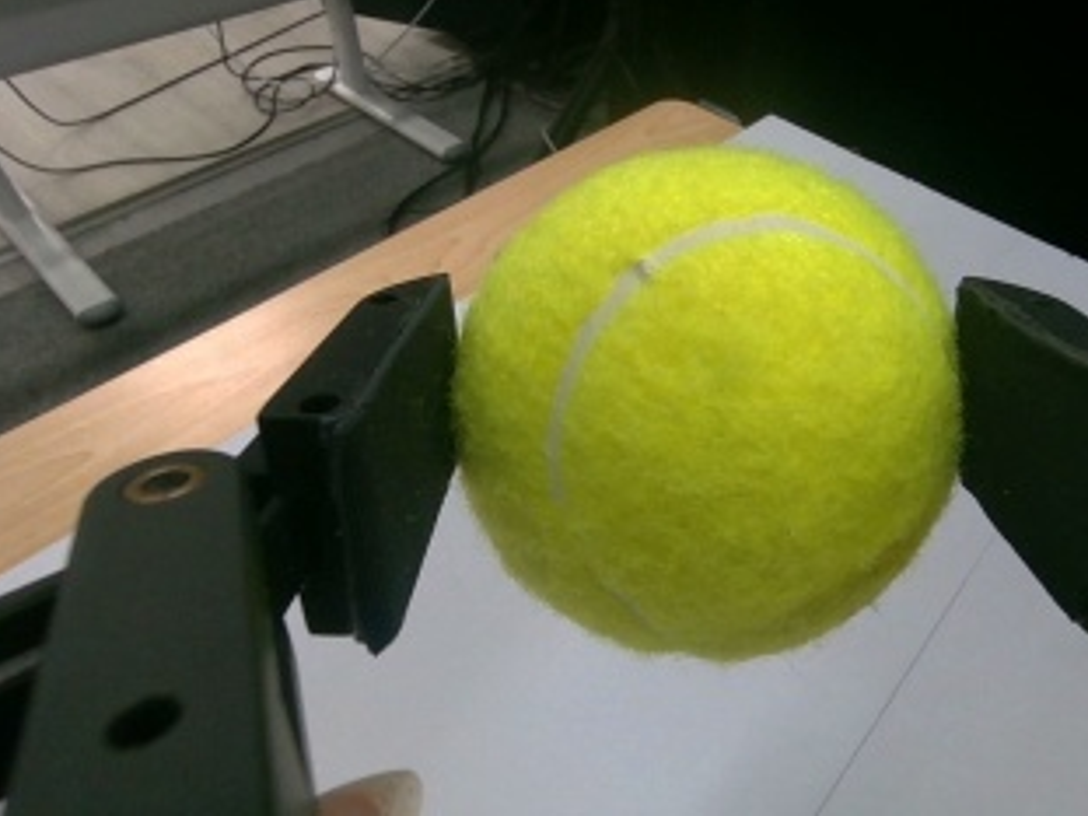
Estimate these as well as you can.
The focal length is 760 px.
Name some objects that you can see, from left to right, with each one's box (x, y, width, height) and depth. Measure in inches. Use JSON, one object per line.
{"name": "black cable", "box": [234, 46, 102, 66], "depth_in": 75.9}
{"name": "black cable", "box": [367, 60, 116, 42], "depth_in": 78.6}
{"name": "black cable", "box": [385, 77, 126, 158], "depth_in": 76.8}

